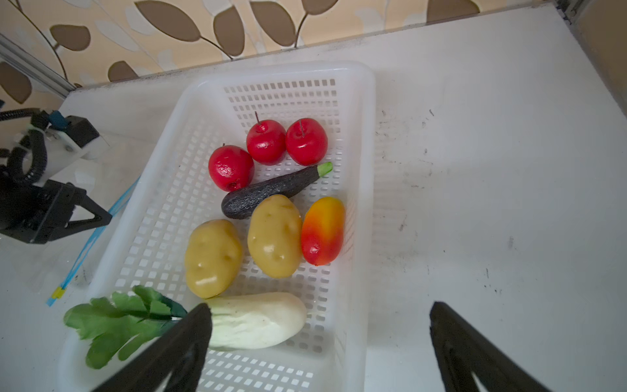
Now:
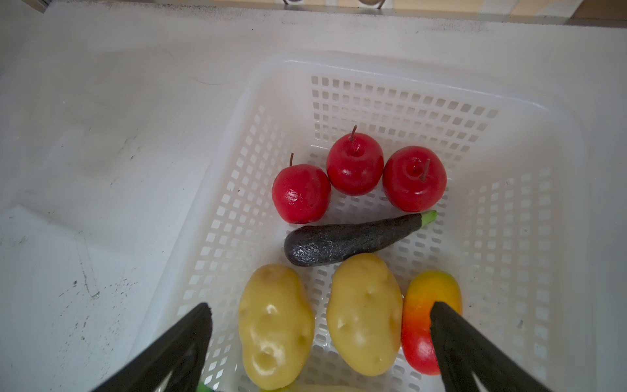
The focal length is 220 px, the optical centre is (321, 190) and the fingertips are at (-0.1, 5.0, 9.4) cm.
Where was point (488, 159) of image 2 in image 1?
[350, 115]
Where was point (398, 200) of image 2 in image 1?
[296, 157]
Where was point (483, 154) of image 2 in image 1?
[348, 113]
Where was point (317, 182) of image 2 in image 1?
[239, 156]
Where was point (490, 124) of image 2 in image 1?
[336, 90]
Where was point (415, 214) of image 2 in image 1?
[313, 166]
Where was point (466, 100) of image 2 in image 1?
[313, 77]
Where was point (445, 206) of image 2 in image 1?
[341, 160]
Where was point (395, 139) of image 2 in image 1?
[294, 120]
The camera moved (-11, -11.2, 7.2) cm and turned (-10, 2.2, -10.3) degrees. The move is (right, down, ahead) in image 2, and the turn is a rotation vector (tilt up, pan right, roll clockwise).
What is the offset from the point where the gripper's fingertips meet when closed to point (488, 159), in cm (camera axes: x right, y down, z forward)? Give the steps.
Same point in image 1: (350, 115)
Lens distortion: small
With the camera's turn undone = (350, 115) rotated by (10, -2.2, 10.3) degrees = (361, 76)
Parallax in x = 361 − 488 = -127 px
Pixels from centre = 361 − 321 = 40 px
Depth = (focal length × move right − pixels from centre × move ahead) / parallax = (220 × (-11) − 40 × 7.2) / (-127) = (-2420 − 288) / (-127) = -2708 / (-127) = 21.3 cm
Right of the camera ≈ 16.1 cm
Down from the camera ≈ -2.8 cm
From the fingertips = (right, down, depth) − fingertips = (16.1, -2.8, 21.3) − (-0.1, 5.0, 9.4) = (16.2, -7.8, 11.9) cm
Would closing now pinch that exact spot? no
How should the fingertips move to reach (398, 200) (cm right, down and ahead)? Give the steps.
Same point in image 1: (296, 157)
Lens distortion: small
With the camera's turn undone = (296, 157) rotated by (10, -2.2, 10.3) degrees = (296, 111)
Parallax in x = 296 − 398 = -102 px
Pixels from centre = 296 − 321 = -25 px
Depth = (focal length × move right − pixels from centre × move ahead) / parallax = (220 × (-11) − (-25) × 7.2) / (-102) = (-2420 − (-180)) / (-102) = -2240 / (-102) = 22.0 cm
Right of the camera = (x − centre x) × depth / focal length = (398 − 321) × 22.0 / 220 = 7.7 cm
Down from the camera = (y − centre y) × depth / focal length = (200 − 190) × 22.0 / 220 = 1.0 cm
From the fingertips = (right, down, depth) − fingertips = (7.7, 1.0, 22.0) − (-0.1, 5.0, 9.4) = (7.8, -4.0, 12.6) cm
Would closing now pinch that exact spot? no
